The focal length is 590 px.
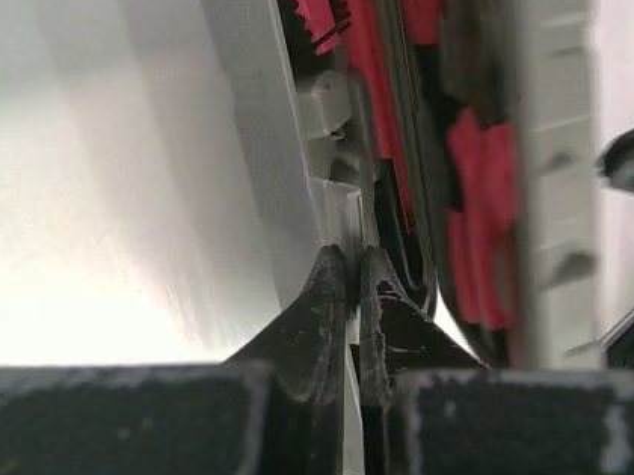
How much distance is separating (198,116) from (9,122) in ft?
0.199

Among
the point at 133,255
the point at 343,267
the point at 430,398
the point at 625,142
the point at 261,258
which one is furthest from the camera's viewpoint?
the point at 261,258

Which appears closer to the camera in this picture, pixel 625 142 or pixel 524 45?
pixel 524 45

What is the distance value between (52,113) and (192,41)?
5.3 centimetres

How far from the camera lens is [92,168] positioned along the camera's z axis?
19.9 centimetres

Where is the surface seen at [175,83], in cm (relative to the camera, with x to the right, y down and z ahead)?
(-4.9, -5.4, 20.7)

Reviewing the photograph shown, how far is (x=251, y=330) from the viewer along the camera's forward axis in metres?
0.253

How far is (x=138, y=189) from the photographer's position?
0.210m

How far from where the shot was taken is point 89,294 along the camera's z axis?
0.689 ft

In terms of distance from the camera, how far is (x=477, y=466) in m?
0.031

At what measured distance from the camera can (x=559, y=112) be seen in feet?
0.456

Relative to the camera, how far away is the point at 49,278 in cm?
20.0

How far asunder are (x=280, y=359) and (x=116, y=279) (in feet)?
0.481

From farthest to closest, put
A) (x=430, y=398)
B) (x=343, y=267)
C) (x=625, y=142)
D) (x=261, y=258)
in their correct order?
(x=261, y=258), (x=625, y=142), (x=343, y=267), (x=430, y=398)

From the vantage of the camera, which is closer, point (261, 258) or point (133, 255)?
point (133, 255)

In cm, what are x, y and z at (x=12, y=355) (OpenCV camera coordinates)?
(-9.8, 3.8, 20.1)

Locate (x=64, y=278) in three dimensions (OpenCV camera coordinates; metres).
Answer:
(-0.084, 0.013, 0.203)

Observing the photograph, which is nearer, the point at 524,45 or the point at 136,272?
the point at 524,45

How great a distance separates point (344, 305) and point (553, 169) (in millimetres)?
75

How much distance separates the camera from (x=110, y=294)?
8.43 inches

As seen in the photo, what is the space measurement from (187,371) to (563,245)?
142 millimetres

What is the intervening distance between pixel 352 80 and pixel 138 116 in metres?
0.075

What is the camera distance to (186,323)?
0.235 metres
